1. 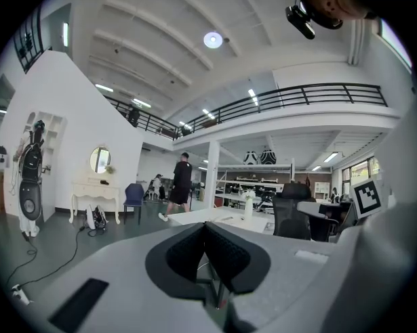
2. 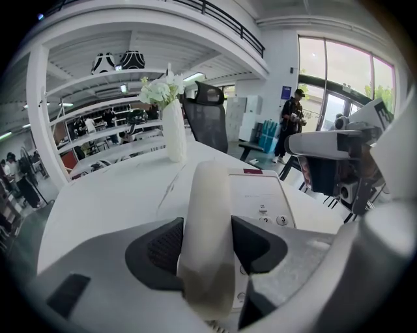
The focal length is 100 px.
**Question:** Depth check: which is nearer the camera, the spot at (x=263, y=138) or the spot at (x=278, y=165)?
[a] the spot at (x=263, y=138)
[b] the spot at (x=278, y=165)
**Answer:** [b] the spot at (x=278, y=165)

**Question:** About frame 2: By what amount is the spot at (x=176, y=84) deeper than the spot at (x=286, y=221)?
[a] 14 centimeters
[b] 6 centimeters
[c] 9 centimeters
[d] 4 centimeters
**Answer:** [c] 9 centimeters

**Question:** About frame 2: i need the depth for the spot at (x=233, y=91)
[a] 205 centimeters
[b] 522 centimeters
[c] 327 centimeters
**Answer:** [c] 327 centimeters

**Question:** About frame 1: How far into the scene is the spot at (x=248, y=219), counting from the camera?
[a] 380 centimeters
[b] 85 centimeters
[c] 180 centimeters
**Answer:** [b] 85 centimeters

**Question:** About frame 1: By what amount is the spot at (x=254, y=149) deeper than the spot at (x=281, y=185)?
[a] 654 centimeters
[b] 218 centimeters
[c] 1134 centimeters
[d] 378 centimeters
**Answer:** [b] 218 centimeters

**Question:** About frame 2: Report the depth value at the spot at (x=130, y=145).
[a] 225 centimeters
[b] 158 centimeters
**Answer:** [b] 158 centimeters

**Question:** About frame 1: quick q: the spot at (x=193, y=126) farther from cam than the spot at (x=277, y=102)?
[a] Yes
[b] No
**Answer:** [a] Yes

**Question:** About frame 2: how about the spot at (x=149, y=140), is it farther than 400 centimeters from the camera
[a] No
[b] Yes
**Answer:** [a] No

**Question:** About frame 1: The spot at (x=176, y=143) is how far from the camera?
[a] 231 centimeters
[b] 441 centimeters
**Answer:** [b] 441 centimeters

